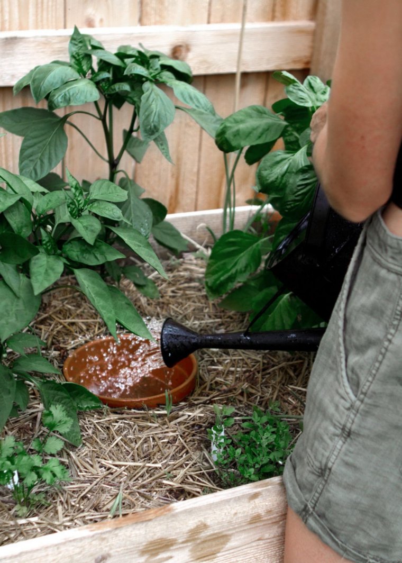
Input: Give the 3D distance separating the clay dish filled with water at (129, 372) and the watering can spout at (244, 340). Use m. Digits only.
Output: 0.32
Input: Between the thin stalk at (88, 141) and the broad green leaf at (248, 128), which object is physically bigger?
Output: broad green leaf
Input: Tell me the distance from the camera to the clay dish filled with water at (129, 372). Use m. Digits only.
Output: 2.02
